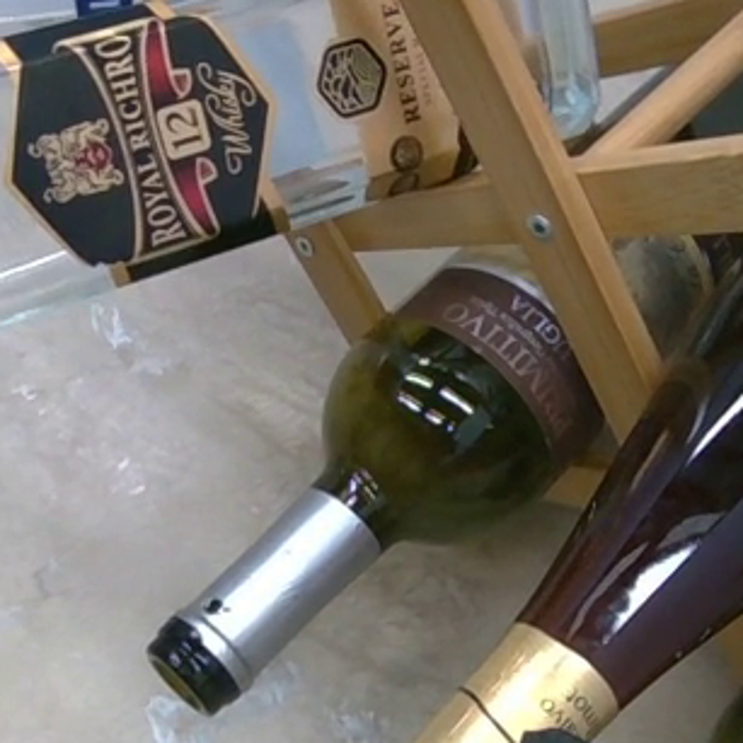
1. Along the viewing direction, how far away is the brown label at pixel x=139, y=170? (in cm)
25.4 centimetres.
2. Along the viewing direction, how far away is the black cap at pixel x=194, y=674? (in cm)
28.5 centimetres.
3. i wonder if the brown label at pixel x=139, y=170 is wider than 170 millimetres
no
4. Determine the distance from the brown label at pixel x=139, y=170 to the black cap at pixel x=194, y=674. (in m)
Best guess: 0.132 metres.
